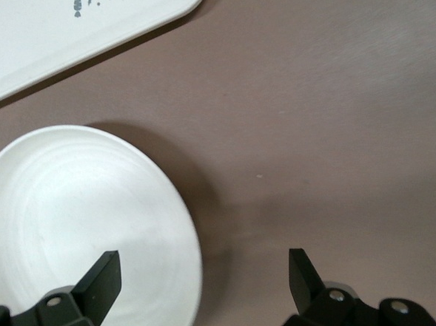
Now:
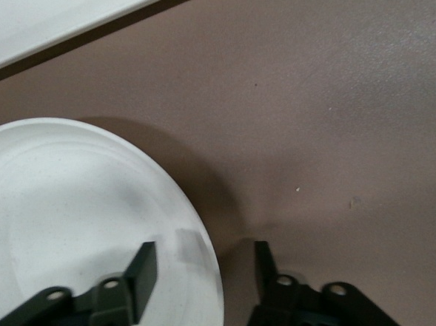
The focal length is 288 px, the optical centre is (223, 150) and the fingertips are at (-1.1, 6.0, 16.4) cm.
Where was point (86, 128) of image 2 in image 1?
[94, 132]
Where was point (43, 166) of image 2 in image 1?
[63, 163]
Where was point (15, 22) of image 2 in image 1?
[39, 50]
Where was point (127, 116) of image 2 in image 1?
[127, 121]
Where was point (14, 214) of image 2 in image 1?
[41, 200]
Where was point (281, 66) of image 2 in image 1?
[244, 80]
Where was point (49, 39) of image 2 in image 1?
[65, 64]
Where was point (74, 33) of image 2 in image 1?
[84, 59]
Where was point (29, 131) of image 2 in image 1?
[51, 135]
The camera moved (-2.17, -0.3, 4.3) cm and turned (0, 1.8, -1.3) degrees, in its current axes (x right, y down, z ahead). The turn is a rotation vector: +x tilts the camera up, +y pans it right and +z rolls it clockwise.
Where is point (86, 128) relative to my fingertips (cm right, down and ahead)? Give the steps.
In image 1: (94, 132)
Lens distortion: small
Corrected for the turn = (94, 132) rotated by (0, -1.8, 1.3) degrees = (83, 129)
Shift in x = 83 - 86 = -3 px, too small to triangulate
Depth: about 14.9 cm
Right of the camera = (x - centre x) * depth / focal length = (86 - 223) * 14.9 / 288 = -7.1 cm
Down from the camera = (y - centre y) * depth / focal length = (128 - 150) * 14.9 / 288 = -1.1 cm
From the fingertips = (right, down, depth) - fingertips = (-7.1, -1.1, 14.9) - (-1.1, 6.0, 16.4) = (-6.0, -7.1, -1.5) cm
Between the fingers? no
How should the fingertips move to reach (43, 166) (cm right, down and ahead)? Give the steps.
In image 1: (63, 163)
Lens distortion: small
Corrected for the turn = (63, 163) rotated by (0, -1.8, 1.3) degrees = (51, 159)
Shift in x = 51 - 43 = 8 px, too small to triangulate
Depth: about 16.7 cm
Right of the camera: about -10.6 cm
Down from the camera: about 1.0 cm
From the fingertips = (right, down, depth) - fingertips = (-10.6, 1.0, 16.7) - (-1.1, 6.0, 16.4) = (-9.5, -5.0, 0.3) cm
Between the fingers? no
